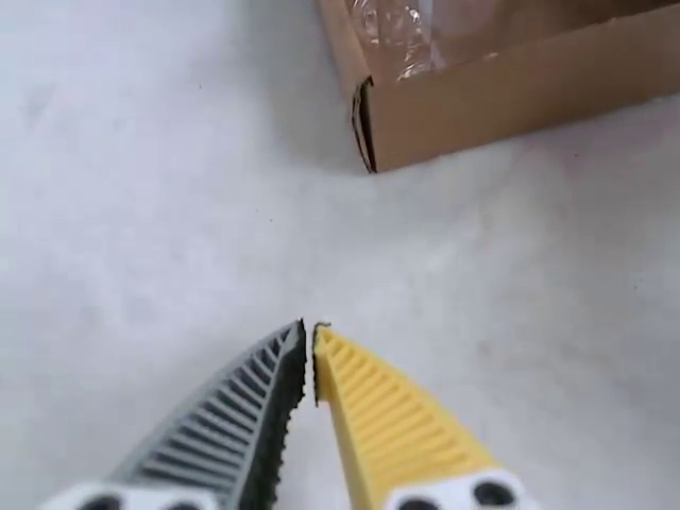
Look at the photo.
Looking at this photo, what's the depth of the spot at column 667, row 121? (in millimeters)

~181 millimeters

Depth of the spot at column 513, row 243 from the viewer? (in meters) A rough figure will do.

~0.17 meters

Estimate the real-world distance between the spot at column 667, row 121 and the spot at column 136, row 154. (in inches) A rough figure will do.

~8 inches

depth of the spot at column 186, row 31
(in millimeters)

~235 millimeters

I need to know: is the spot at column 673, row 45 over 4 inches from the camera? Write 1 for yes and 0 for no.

1

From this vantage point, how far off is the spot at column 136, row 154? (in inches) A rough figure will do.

~8 inches

